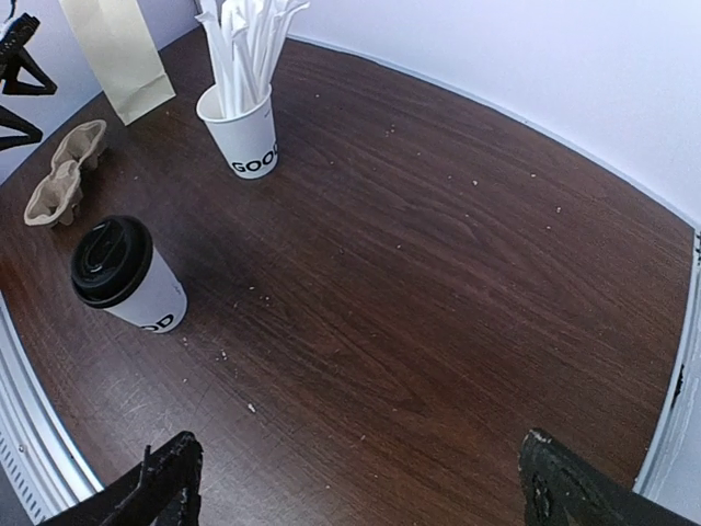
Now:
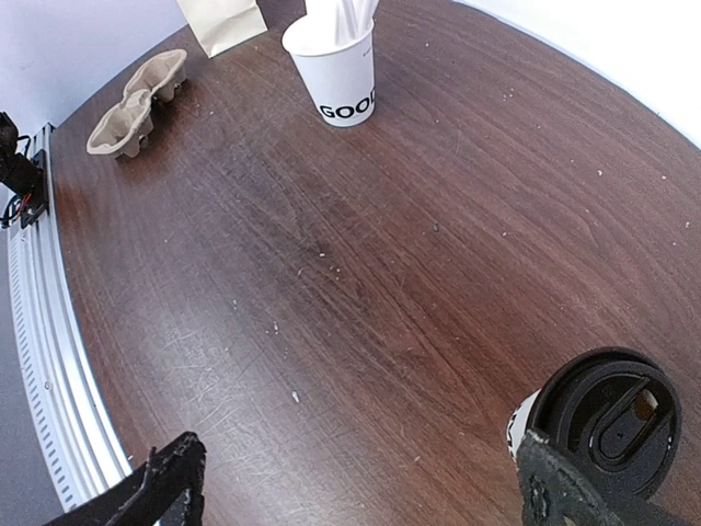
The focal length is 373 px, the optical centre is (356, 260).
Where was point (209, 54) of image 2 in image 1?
[125, 122]
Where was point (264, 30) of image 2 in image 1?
[173, 95]
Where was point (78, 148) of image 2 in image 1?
[11, 221]
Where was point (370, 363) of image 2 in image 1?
[307, 368]
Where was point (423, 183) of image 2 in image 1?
[326, 217]
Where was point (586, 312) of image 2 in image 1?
[478, 296]
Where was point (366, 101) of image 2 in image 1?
[270, 154]
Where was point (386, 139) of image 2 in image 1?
[290, 184]
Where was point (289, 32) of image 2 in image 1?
[201, 101]
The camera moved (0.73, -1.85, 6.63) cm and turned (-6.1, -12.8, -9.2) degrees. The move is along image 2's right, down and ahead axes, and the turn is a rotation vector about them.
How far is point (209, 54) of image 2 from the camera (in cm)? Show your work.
In image 1: (125, 122)
Lens distortion: too large to triangulate
Depth by eye ≈ 51.6 cm
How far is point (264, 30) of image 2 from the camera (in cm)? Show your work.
In image 1: (173, 95)
Lens distortion: too large to triangulate
Depth by eye ≈ 52.3 cm
